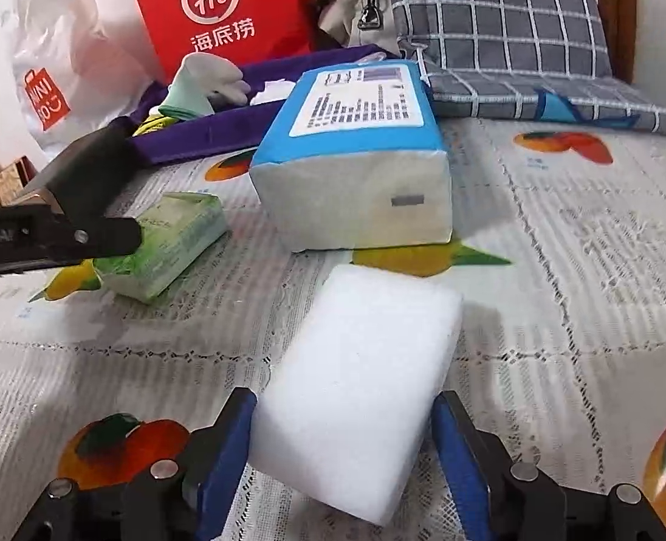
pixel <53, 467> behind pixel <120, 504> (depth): 0.067 m
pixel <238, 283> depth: 0.189 m
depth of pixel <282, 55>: 0.447 m
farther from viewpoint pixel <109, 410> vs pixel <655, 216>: pixel <655, 216>
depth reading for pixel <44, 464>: 0.128 m
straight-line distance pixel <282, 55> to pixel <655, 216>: 0.464 m
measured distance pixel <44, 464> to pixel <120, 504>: 0.131 m
